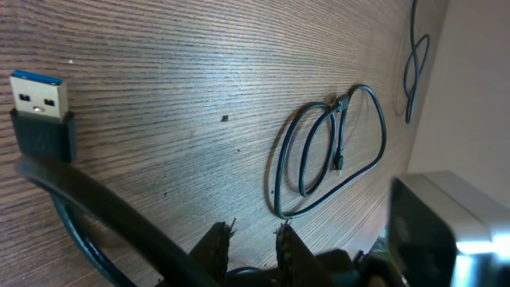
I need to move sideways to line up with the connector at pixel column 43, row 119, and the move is 6.9 centimeters to the left.
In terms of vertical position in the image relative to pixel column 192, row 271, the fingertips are further up.
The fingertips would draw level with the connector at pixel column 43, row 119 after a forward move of 0.8 centimeters.
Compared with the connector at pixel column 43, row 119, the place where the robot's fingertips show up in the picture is lower.
